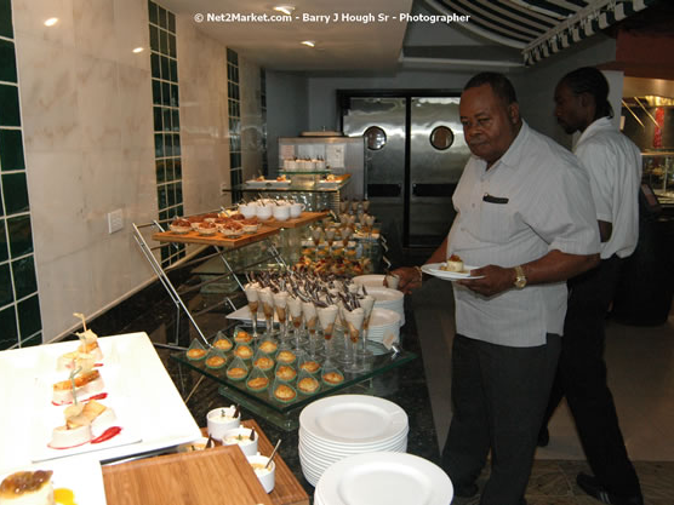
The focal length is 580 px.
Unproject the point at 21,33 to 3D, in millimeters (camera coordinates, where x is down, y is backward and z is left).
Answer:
(-794, -2108, 1142)

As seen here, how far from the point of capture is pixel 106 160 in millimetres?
2845

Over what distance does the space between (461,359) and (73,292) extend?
166cm

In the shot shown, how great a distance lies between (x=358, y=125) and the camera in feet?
30.8

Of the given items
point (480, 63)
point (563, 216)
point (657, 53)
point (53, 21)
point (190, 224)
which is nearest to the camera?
point (563, 216)

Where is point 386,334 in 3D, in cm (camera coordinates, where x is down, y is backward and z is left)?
(31, -219, -18)

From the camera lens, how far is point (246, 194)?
12.9 feet

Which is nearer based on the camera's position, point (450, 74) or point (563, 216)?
point (563, 216)

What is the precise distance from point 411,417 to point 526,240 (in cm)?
73

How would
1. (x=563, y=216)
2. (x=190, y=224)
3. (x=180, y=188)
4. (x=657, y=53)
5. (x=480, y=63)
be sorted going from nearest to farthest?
(x=563, y=216) < (x=190, y=224) < (x=180, y=188) < (x=657, y=53) < (x=480, y=63)

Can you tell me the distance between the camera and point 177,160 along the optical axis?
3950 mm

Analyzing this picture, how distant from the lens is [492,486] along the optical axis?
2163 millimetres

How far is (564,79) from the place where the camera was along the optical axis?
2.90 meters

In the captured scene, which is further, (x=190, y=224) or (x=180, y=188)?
(x=180, y=188)

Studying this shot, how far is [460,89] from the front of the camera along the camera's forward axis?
9252 millimetres

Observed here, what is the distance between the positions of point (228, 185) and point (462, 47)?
5.04 meters

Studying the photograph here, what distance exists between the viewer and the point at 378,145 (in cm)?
947

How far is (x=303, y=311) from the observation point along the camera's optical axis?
7.22 ft

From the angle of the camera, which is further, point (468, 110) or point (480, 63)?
point (480, 63)

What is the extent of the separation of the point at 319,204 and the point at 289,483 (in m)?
2.99

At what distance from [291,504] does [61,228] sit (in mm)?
1615

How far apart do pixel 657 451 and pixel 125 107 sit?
3.58m

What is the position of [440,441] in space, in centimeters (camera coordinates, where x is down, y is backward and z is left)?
(110, -340, -60)
